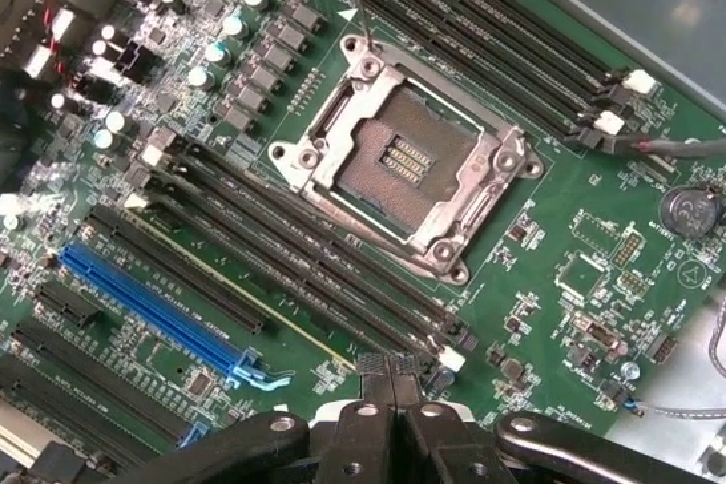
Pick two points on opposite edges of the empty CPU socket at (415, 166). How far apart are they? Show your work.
Real size ~ 8.3 cm
Opposite edges: (323, 103), (486, 215)
Size in pixels = sqrt((486 - 323)**2 + (215 - 103)**2) = 198 px
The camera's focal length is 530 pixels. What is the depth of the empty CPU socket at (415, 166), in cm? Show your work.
Distance = focal length * real size / size in pixels = 530 * 8.3 / 198 = 22.2 cm
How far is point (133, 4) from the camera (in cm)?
22.6
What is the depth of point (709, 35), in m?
0.183
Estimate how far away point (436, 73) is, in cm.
22.3
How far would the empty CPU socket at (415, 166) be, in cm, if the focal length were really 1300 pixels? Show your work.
Distance = focal length * real size / size in pixels = 1300 * 8.3 / 198 = 54.5 cm
